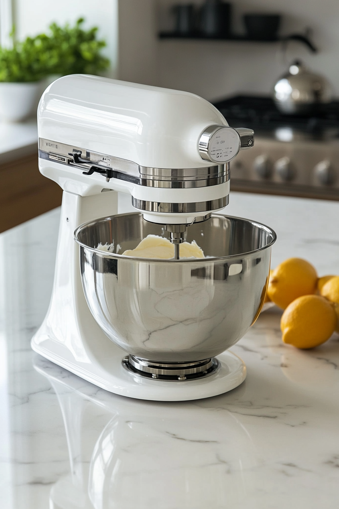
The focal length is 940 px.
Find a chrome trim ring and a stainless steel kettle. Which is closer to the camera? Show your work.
Chrome trim ring: pixel (180, 206), depth ≈ 105.0 cm
Stainless steel kettle: pixel (300, 90), depth ≈ 299.0 cm
Compare the depths: 105.0 < 299.0
Answer: chrome trim ring
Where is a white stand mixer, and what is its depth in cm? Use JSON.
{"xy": [158, 186], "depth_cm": 104.6}
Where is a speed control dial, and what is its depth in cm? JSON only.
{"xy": [224, 142], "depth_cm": 101.9}
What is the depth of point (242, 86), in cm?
372.9
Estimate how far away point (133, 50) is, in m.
3.49
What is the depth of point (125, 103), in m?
1.08
